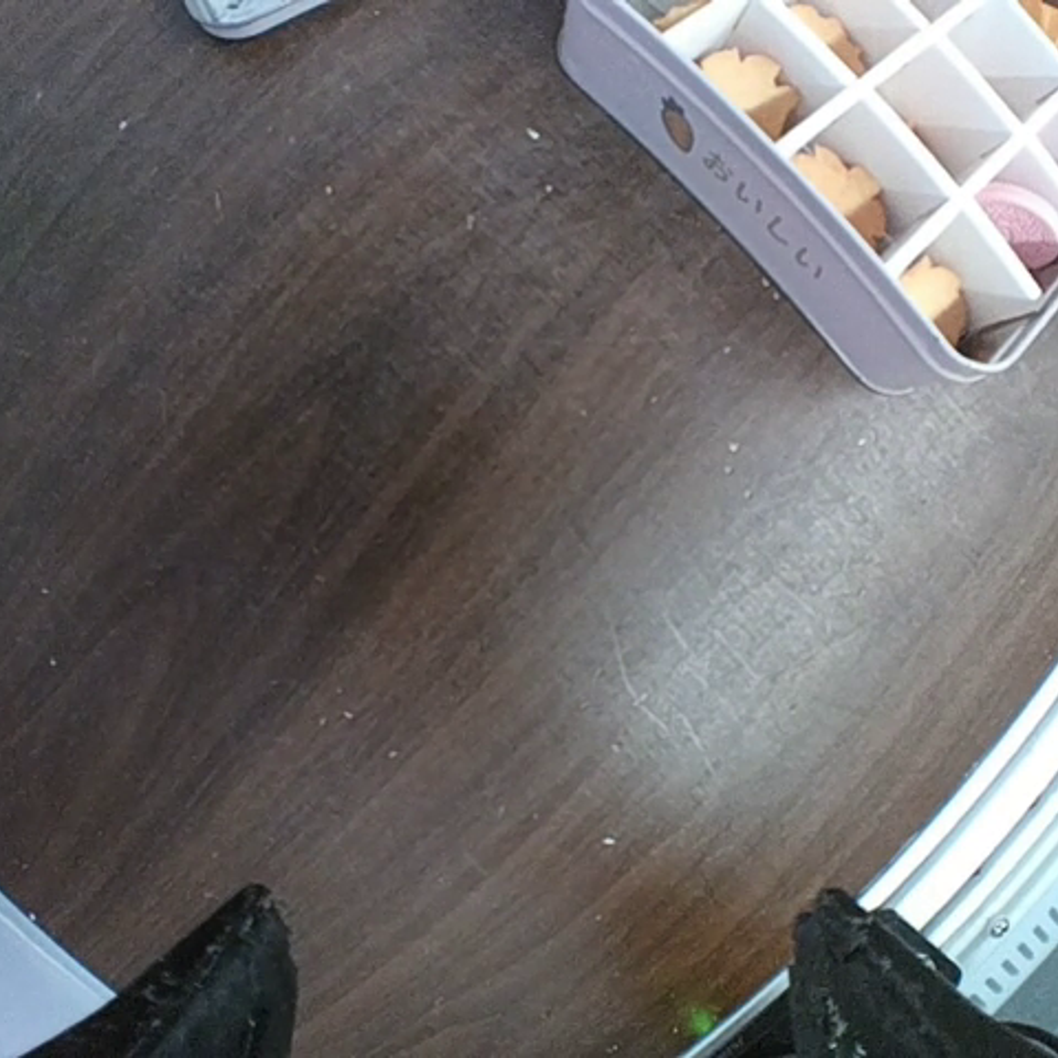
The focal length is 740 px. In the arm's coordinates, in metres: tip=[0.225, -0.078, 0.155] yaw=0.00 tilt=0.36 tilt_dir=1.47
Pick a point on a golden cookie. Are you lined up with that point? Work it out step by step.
Golden cookie: pixel (748, 82)
Where the gripper would land: (524, 682)
Offset right in the image ≈ 0.069 m
Offset up in the image ≈ 0.195 m
Image right, in the arm's axes = (cos(yaw), sin(yaw)) = (cos(0.00), sin(0.00)) = (1.000, 0.000)
Image up, in the arm's axes = (-sin(yaw), cos(yaw)) = (0.000, 1.000)
Move = offset right · image right + offset up · image up = 0.069 · (1.000, 0.000) + 0.195 · (0.000, 1.000) = (0.069, 0.195) m
New position = tip + move = (0.225, -0.078) + (0.069, 0.195) = (0.294, 0.117) m
Length of the move = √(0.069² + 0.195²) = 0.207 m
Lined up (within 0.02 m)? 0.207 ≥ 0.02, so no
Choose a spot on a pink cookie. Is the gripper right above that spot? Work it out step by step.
Pink cookie: pixel (1032, 225)
Where the gripper would land: (524, 682)
Offset right in the image ≈ 0.169 m
Offset up in the image ≈ 0.157 m
Image right, in the arm's axes = (cos(yaw), sin(yaw)) = (cos(0.00), sin(0.00)) = (1.000, 0.000)
Image up, in the arm's axes = (-sin(yaw), cos(yaw)) = (0.000, 1.000)
Move = offset right · image right + offset up · image up = 0.169 · (1.000, 0.000) + 0.157 · (0.000, 1.000) = (0.169, 0.157) m
New position = tip + move = (0.225, -0.078) + (0.169, 0.157) = (0.394, 0.079) m
Length of the move = √(0.169² + 0.157²) = 0.231 m
Lined up (within 0.02 m)? 0.231 ≥ 0.02, so no
